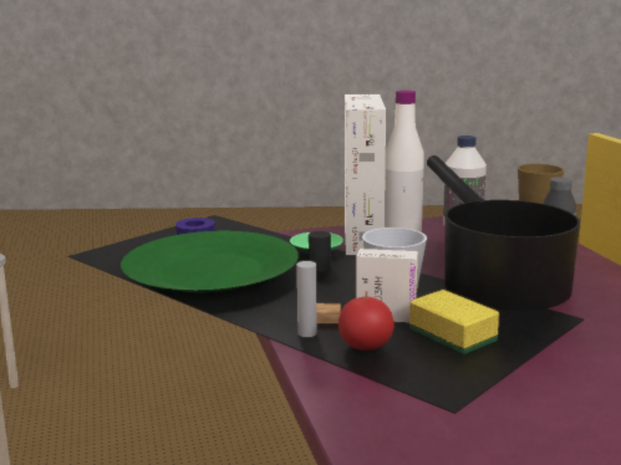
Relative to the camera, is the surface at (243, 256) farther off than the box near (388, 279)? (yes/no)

yes

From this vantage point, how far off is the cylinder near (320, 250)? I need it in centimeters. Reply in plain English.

The cylinder near (320, 250) sits about 108.5 cm away.

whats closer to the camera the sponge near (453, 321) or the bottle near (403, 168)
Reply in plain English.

It's the sponge.

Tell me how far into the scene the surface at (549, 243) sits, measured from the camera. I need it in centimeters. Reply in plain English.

Somewhere near 93.3 cm.

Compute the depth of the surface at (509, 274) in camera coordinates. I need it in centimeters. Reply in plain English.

Around 94.4 cm.

